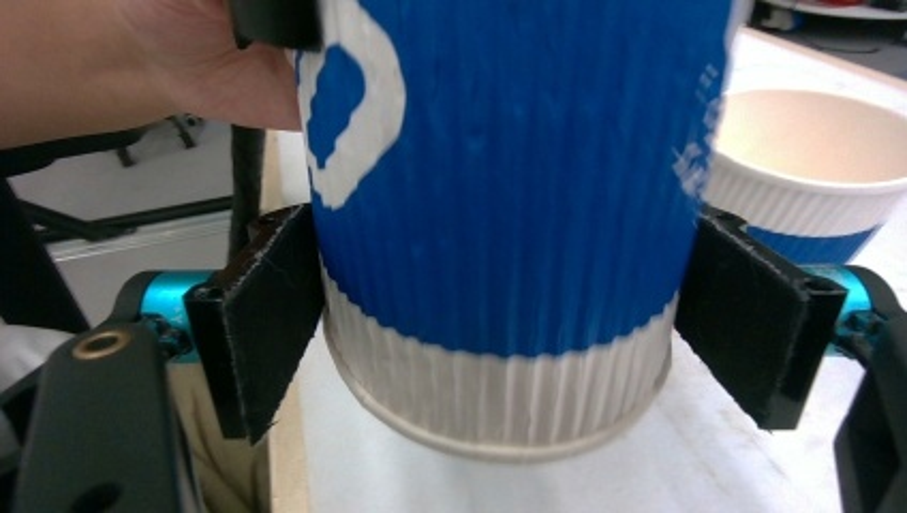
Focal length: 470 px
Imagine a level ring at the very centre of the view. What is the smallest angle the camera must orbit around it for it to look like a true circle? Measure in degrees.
~48°

